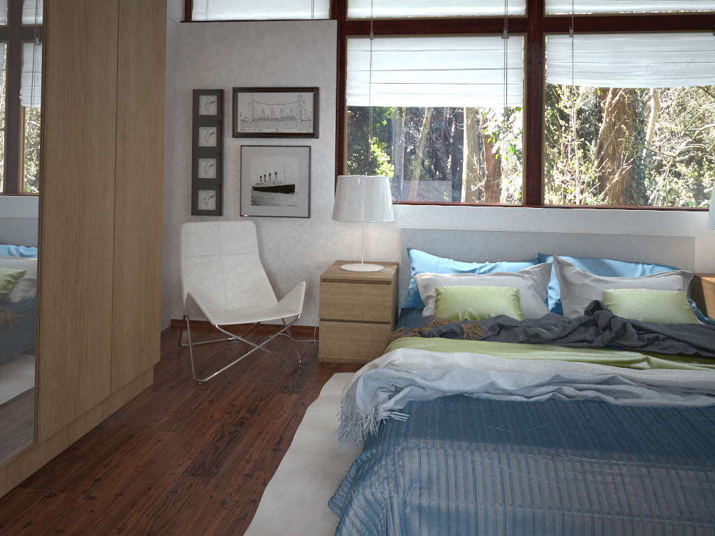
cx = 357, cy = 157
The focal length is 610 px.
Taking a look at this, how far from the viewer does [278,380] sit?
10.8 ft

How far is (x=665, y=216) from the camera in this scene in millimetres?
3947

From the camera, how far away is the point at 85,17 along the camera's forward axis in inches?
88.7

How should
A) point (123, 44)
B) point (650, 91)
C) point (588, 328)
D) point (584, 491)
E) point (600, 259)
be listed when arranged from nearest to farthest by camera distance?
1. point (584, 491)
2. point (123, 44)
3. point (588, 328)
4. point (600, 259)
5. point (650, 91)

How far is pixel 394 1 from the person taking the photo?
432 centimetres

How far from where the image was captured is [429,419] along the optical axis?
82.1 inches

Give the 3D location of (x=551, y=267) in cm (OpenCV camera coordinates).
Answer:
(122, 69, 383)

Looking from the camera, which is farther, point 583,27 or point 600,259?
point 583,27

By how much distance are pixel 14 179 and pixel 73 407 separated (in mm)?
890

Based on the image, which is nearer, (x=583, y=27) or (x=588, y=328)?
(x=588, y=328)

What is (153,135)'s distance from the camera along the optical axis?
2.79 metres

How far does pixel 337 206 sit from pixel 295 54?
1.19 metres

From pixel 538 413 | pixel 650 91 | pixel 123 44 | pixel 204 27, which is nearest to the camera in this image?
pixel 538 413

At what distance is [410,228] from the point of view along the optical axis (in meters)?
4.17

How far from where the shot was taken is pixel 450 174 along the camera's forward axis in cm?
427

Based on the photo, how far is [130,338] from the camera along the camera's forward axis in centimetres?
261

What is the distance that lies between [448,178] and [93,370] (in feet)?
8.64

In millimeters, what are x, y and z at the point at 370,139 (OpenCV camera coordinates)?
(92, -126, 4352)

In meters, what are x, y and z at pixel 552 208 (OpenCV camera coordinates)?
(1.30, 0.34, 4.06)

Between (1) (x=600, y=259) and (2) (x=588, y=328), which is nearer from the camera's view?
(2) (x=588, y=328)

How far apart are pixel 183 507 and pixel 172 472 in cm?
25

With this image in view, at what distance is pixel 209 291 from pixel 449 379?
191cm

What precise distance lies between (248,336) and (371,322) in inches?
39.8
